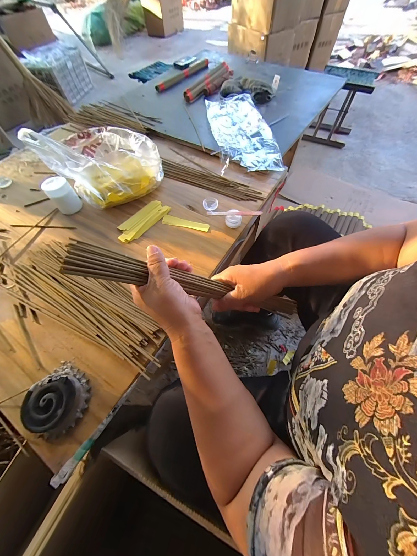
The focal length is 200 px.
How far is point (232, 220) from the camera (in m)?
0.452
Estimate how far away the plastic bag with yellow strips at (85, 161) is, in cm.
49.8
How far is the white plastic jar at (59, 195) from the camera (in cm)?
48.1
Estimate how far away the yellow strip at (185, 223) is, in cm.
47.8
